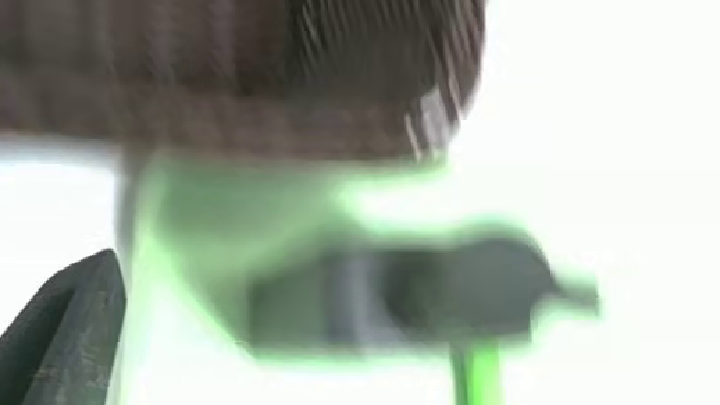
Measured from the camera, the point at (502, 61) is 403 millimeters away.
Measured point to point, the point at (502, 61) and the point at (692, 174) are 110 millimeters apart.
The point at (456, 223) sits 378 millimeters from the camera.
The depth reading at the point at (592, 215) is 404 millimeters.
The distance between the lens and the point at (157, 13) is 342 millimeters.
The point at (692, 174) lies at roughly 429 millimeters from the camera.
